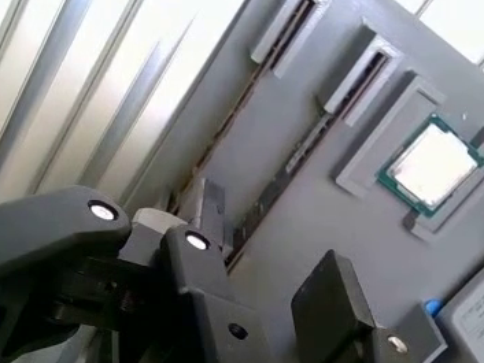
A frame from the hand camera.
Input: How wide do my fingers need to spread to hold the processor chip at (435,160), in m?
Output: 0.036 m or so.
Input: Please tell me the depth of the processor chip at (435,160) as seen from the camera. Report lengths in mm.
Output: The camera is 246 mm from the processor chip at (435,160).
